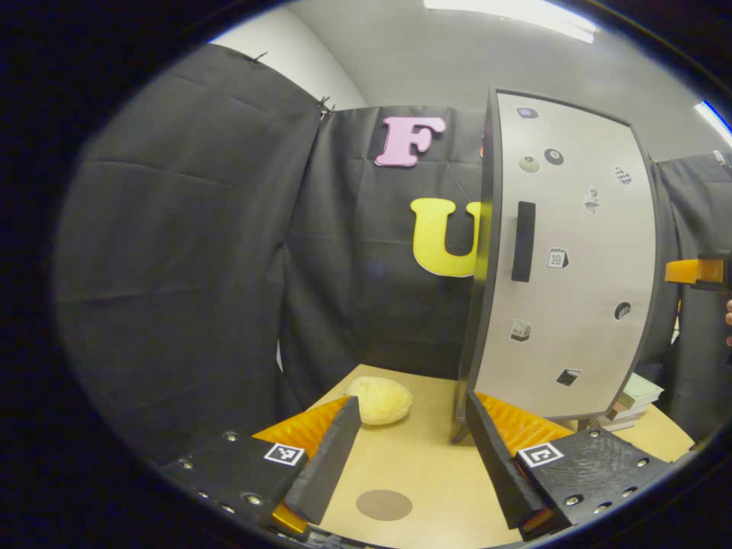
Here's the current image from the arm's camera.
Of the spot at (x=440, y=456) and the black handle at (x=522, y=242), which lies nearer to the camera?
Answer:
black handle at (x=522, y=242)
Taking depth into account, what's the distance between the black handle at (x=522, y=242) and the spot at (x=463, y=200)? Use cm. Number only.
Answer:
55.9
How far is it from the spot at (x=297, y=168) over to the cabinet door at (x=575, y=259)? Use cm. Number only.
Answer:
110.2
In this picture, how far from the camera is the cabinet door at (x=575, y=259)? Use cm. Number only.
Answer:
30.7
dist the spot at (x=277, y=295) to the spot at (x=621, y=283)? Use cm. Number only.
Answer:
111.0
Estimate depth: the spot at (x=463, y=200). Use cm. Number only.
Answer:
82.2
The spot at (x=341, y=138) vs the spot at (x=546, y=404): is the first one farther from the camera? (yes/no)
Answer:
yes
